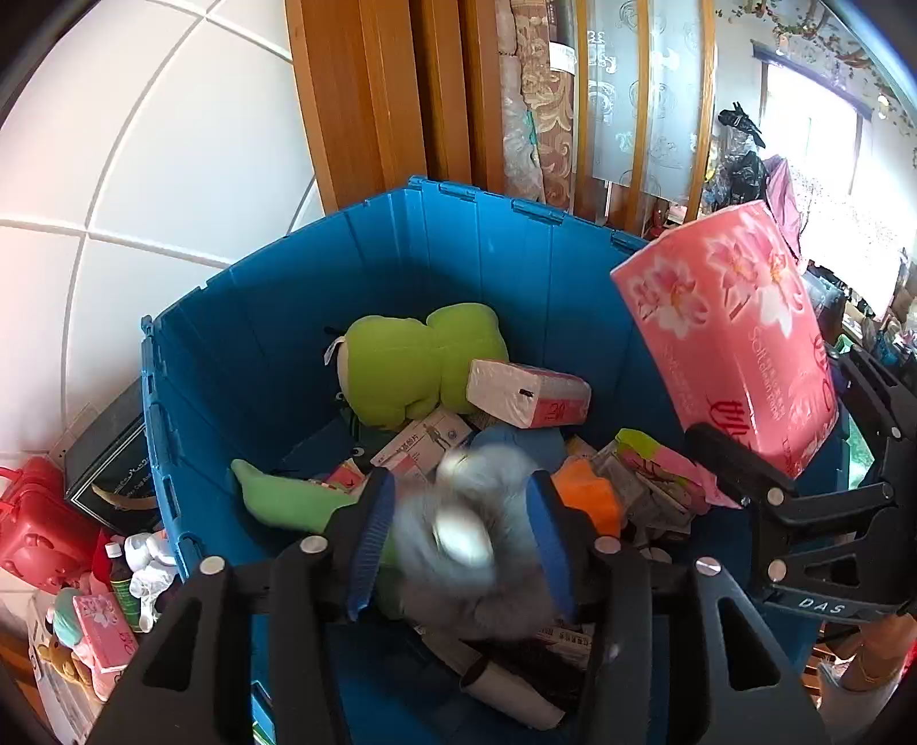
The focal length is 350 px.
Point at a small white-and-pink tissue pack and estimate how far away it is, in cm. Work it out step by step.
Pixel: (526, 396)
Edges: (522, 428), (533, 367)
Apparent span = √((533 − 522)² + (428 − 367)²) = 62 px
True span ≈ 5.6 cm
Depth = focal length × true span ÷ apparent span = 350 × 5.6 ÷ 62 = 31.6 cm
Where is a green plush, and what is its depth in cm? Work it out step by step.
Pixel: (396, 365)
Edges: (338, 378), (507, 355)
Apparent span = √((507 − 338)² + (378 − 355)²) = 171 px
True span ≈ 18.6 cm
Depth = focal length × true span ÷ apparent span = 350 × 18.6 ÷ 171 = 38.1 cm
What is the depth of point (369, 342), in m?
0.36
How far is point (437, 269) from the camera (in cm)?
46.3
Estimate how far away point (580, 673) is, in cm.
23.3
